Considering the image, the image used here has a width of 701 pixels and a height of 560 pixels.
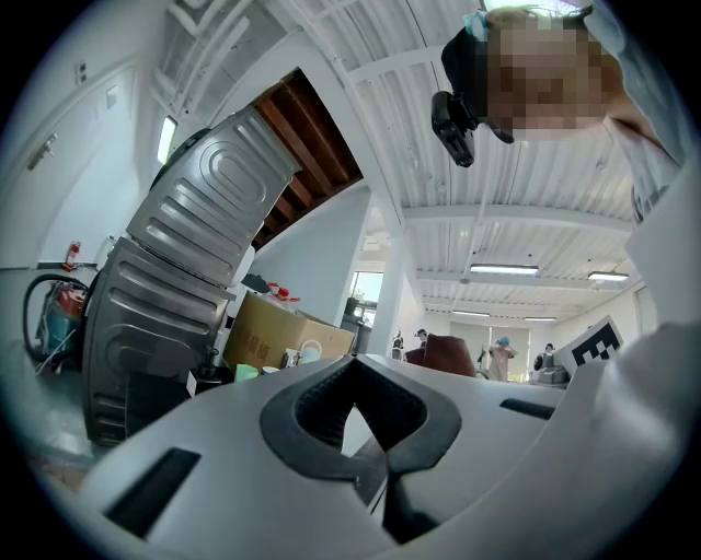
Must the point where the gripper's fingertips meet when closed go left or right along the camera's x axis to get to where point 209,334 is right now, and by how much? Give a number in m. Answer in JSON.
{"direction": "left", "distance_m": 0.611}

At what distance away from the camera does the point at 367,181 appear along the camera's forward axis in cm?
165.2

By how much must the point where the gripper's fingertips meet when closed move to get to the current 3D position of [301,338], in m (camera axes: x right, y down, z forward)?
(-0.227, 0.223, 0.569)

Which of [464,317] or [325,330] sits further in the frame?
[464,317]

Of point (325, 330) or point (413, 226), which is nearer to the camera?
point (325, 330)

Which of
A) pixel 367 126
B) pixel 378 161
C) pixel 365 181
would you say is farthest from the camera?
pixel 365 181

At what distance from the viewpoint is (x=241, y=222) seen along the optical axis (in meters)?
0.656

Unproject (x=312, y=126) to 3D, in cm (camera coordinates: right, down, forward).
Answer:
(-36.0, -137.9, 118.9)

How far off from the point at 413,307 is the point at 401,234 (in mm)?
2665

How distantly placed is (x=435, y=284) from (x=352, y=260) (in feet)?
10.331

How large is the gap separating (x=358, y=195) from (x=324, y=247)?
0.788 m

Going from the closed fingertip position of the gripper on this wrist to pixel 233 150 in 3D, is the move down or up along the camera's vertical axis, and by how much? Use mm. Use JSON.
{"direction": "up", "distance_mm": 629}

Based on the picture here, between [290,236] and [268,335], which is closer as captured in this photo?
[268,335]

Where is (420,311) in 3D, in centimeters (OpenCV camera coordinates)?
(194.5, 101.8, 445.5)

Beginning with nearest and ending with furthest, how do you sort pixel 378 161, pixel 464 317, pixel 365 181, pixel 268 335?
1. pixel 268 335
2. pixel 378 161
3. pixel 365 181
4. pixel 464 317

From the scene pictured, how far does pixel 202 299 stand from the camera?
0.527 m

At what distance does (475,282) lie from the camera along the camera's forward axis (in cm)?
279.2

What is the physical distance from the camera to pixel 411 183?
180.5cm

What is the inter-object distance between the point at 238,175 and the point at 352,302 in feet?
4.975

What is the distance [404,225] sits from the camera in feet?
7.544

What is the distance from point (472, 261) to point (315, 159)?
3.120 meters

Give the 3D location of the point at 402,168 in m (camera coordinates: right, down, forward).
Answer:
(0.580, -1.226, 1.655)

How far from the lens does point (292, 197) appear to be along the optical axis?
176.6 centimetres

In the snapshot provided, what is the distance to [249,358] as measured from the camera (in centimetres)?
71.5

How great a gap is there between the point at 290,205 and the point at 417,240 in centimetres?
212.5

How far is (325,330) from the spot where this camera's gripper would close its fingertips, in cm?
75.4

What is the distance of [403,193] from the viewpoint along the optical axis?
198.0 cm
